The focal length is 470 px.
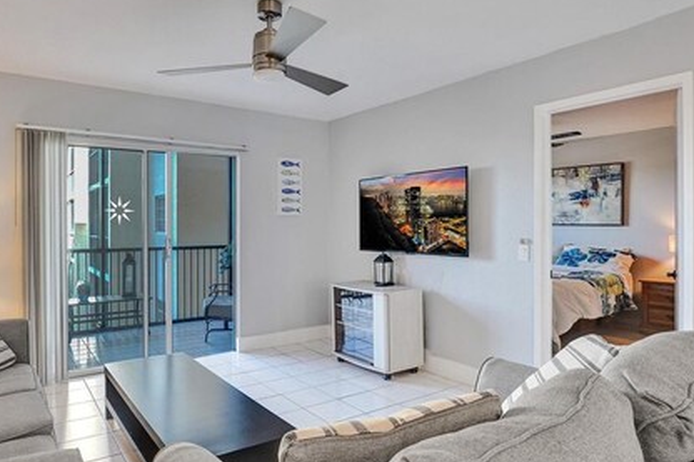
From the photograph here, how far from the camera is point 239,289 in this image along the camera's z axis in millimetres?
4619

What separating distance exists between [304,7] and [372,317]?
259cm

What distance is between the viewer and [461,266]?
159 inches

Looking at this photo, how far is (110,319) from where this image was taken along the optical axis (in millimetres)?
4048

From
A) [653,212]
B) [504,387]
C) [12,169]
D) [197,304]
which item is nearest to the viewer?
[504,387]

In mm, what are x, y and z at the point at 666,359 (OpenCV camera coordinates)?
(751, 306, 1247)

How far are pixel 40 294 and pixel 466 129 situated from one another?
362cm

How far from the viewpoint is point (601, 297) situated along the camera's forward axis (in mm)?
5127

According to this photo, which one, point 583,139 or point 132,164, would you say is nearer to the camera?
point 132,164

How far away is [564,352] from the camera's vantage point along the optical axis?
5.51 ft

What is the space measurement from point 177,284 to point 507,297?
303 cm

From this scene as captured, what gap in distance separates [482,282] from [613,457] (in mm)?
3022

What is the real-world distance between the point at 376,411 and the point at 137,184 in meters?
2.76

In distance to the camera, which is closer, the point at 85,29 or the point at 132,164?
the point at 85,29

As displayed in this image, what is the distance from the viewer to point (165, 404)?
223cm

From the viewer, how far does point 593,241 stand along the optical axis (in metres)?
6.36

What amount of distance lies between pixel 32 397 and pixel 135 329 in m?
2.17

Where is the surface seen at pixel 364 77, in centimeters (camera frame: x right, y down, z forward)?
(12, -123, 378)

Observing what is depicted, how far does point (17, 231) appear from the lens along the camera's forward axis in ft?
11.0

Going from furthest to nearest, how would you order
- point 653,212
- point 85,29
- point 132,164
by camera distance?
point 653,212 → point 132,164 → point 85,29

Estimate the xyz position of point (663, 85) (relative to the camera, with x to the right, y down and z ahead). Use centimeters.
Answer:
(177, -83, 293)

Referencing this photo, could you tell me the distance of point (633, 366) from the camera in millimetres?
1217

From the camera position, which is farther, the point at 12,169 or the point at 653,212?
the point at 653,212
